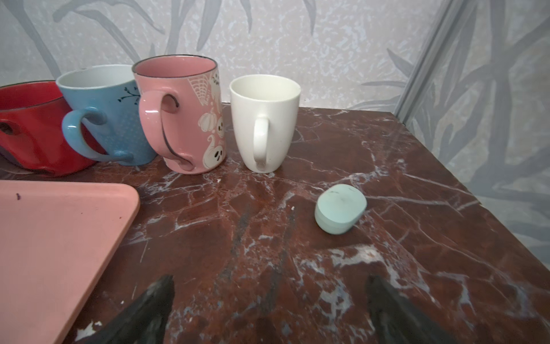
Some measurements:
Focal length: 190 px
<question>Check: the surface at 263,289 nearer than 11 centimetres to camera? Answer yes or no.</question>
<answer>No</answer>
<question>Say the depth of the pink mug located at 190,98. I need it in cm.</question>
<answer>19.5 centimetres</answer>
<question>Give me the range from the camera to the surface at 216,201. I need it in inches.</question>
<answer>9.1 inches</answer>
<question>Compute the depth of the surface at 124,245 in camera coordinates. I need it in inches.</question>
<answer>7.3 inches</answer>
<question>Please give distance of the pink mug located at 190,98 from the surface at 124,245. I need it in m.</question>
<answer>0.148 metres</answer>
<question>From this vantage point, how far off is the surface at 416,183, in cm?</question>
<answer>27.0 centimetres</answer>
